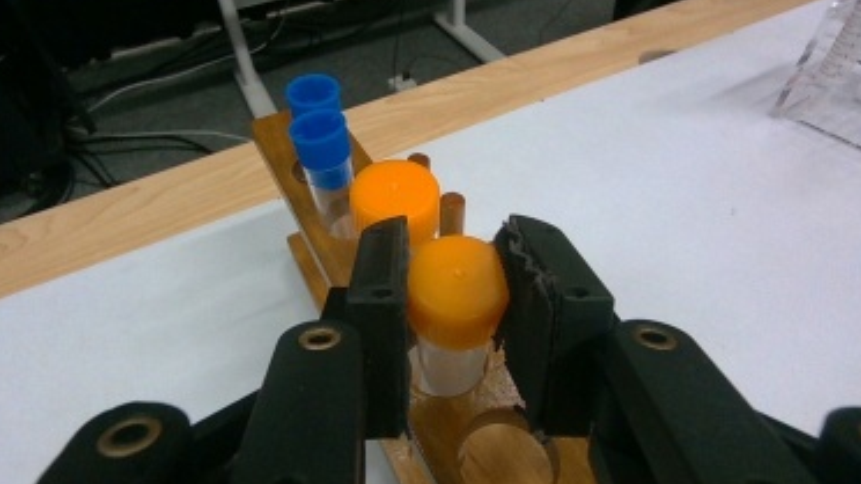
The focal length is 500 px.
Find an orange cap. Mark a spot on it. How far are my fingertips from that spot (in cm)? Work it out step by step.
Where the fingertips would meet: at (452, 277), depth ≈ 11.4 cm
Orange cap: at (394, 188), depth ≈ 9.7 cm
Forward = object depth - fingertip depth = 9.7 - 11.4 = -1.7 cm
Right of the fingertips ≈ -1.3 cm
Down from the fingertips ≈ -1.8 cm
Total distance = sqrt(forward^2 + right^2 + down^2) = sqrt((-1.7)^2 + (-1.3)^2 + (-1.8)^2) = 2.8 cm
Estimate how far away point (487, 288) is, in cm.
8.4
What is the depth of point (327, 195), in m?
0.149
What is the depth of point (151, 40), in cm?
183.5
